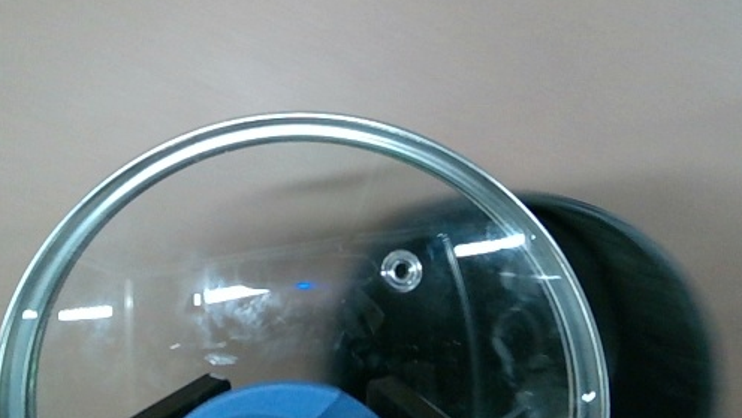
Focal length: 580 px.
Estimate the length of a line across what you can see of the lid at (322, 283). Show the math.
True size ≈ 16.6 cm
Opposite edges: (22, 280), (580, 287)
Apparent size = sqrt((580 - 22)^2 + (287 - 280)^2) = 558 px
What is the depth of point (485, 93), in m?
0.318
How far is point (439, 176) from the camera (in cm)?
17.5
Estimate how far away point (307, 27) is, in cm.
31.6
